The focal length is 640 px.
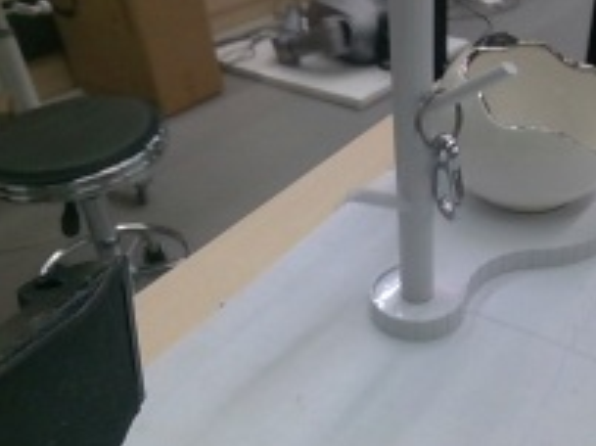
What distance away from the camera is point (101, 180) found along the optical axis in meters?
1.075

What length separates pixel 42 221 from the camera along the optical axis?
1.811 metres

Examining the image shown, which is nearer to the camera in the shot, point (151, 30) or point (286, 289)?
point (286, 289)

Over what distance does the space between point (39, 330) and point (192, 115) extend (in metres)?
2.300

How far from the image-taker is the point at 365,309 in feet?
1.297

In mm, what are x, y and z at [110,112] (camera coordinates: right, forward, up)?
(-337, 1226, 199)

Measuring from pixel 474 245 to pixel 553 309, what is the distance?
0.069 meters

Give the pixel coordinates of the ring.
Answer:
(447, 168)

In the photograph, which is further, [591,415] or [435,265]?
[435,265]

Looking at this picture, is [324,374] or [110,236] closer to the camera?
[324,374]

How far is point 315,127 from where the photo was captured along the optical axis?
6.978ft

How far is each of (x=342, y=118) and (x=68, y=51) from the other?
1.024m

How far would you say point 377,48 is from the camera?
7.566 feet

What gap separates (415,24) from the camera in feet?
0.928

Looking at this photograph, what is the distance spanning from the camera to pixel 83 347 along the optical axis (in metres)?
0.077

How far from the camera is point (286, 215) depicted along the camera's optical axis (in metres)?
0.533

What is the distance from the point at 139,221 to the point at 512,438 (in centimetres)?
155.9

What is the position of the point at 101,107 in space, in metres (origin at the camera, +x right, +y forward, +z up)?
(-0.361, 1.257, 0.215)
